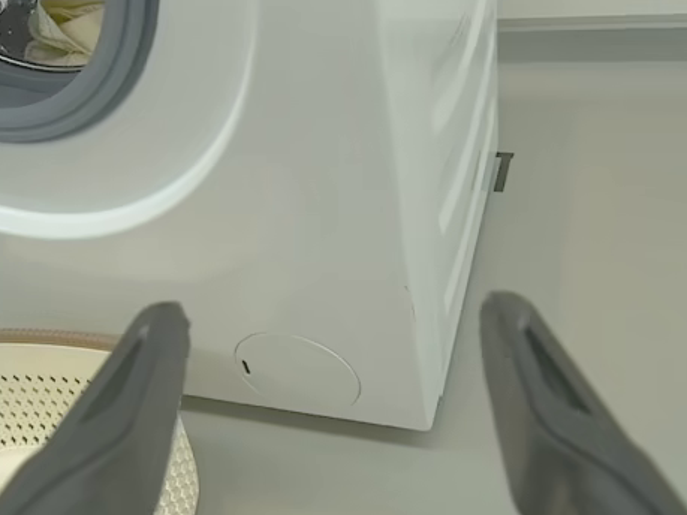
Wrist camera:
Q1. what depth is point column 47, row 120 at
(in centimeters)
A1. roughly 49.6 centimeters

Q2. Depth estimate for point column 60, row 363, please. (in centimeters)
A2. roughly 61.1 centimeters

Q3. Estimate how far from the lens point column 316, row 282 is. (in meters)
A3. roughly 0.509 meters

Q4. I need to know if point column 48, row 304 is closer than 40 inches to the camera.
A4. yes

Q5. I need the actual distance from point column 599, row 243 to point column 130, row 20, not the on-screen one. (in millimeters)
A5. roughly 539 millimeters

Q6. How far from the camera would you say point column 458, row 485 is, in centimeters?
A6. roughly 59.5 centimeters

